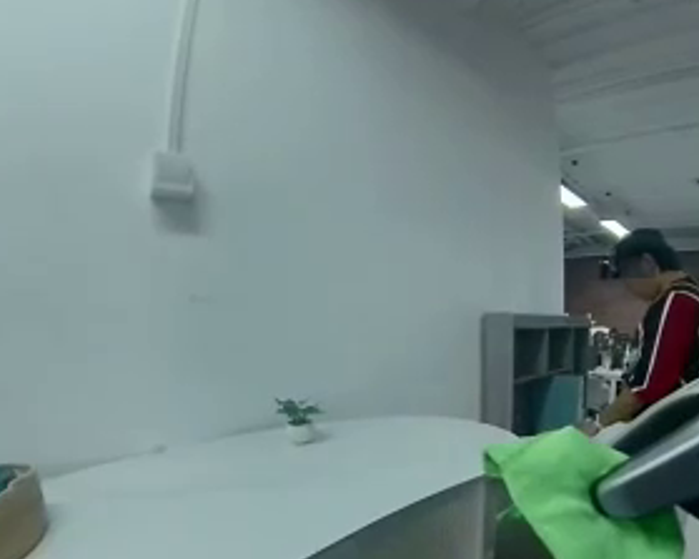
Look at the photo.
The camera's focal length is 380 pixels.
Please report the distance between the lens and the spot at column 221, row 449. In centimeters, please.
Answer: 73.5 centimeters
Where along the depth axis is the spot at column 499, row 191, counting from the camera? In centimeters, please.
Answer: 161.7 centimeters
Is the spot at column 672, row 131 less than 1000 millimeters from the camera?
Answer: no
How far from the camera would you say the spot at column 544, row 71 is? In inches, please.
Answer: 81.6 inches
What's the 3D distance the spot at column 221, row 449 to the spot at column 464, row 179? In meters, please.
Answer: 1.269 meters
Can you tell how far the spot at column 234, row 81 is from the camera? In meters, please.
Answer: 0.950 meters
